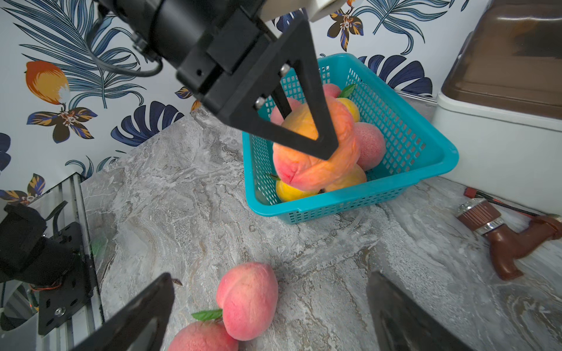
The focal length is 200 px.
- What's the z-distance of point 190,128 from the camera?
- 589 mm
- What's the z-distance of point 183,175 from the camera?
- 468 mm
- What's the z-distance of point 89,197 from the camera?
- 489 mm
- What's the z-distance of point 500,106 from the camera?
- 214 mm
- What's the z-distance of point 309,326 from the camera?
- 244 mm
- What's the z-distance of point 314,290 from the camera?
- 267 mm
